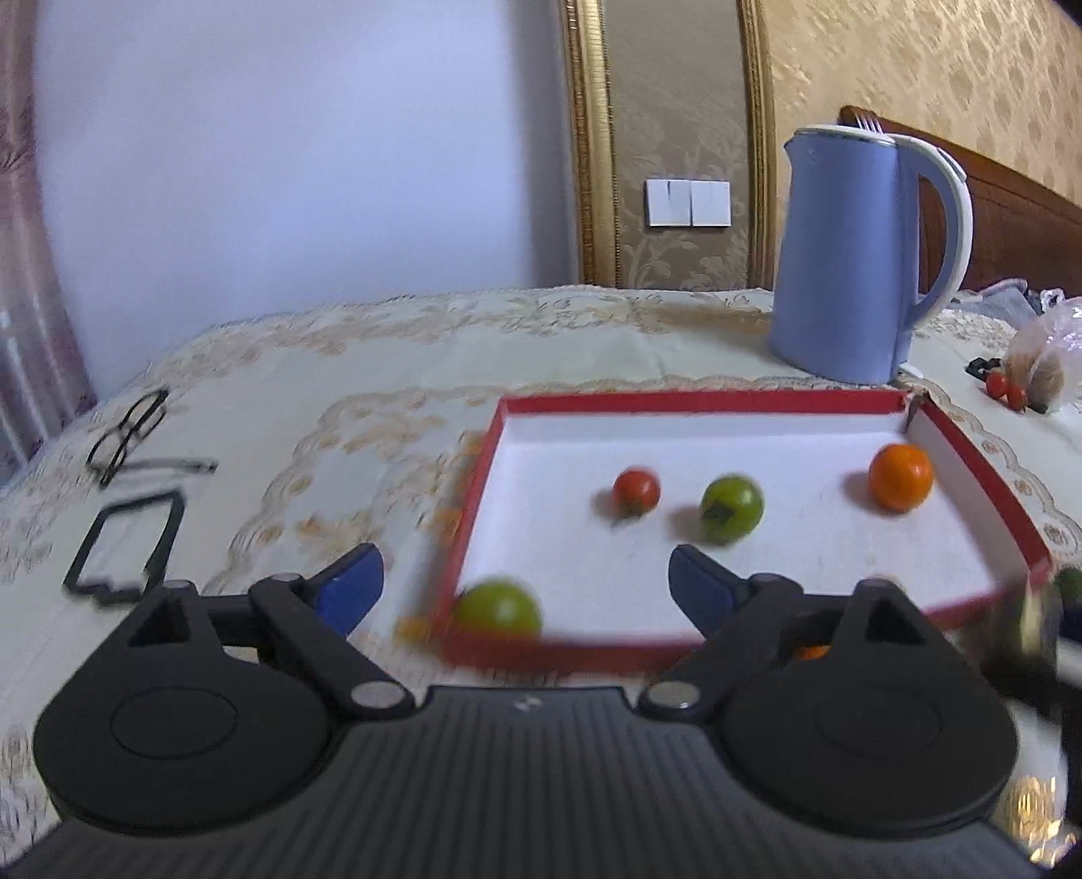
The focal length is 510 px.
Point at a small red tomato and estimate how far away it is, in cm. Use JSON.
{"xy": [637, 490], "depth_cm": 25.9}
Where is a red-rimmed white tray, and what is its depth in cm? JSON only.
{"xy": [698, 401], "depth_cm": 32.1}
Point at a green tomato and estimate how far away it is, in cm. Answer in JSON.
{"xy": [733, 510], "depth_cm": 23.0}
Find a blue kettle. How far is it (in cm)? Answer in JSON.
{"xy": [857, 251], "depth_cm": 34.1}
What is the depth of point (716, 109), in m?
0.756
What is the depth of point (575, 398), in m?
0.330
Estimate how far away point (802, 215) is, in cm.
37.4
